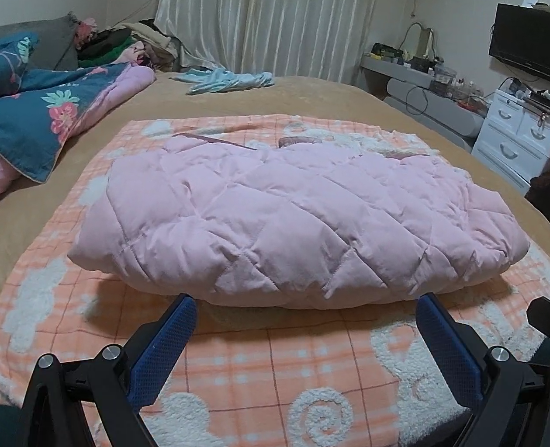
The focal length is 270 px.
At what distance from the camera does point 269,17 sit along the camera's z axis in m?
2.157

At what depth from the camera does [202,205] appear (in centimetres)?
27.7

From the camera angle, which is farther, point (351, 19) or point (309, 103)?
point (351, 19)

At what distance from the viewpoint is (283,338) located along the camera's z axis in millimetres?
259

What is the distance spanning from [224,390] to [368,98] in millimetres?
1607

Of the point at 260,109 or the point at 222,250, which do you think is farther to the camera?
the point at 260,109

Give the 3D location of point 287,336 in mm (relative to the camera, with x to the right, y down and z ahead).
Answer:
(11, 117, 261)

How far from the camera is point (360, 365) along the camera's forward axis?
24.2 centimetres

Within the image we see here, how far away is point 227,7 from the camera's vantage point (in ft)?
6.580

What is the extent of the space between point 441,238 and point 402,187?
98 millimetres

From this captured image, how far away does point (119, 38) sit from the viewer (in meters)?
1.437

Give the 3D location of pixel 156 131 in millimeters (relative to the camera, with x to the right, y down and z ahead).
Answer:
(-337, -253, 670)

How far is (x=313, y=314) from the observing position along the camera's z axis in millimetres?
284

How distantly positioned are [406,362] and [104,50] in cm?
231.3

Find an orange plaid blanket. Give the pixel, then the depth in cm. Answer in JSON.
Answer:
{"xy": [261, 382], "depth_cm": 22.1}

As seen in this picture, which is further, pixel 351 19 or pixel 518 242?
pixel 351 19

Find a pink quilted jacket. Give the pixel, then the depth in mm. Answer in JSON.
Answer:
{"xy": [296, 225], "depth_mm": 249}

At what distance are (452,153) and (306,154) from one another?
734 millimetres

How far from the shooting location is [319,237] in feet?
0.807
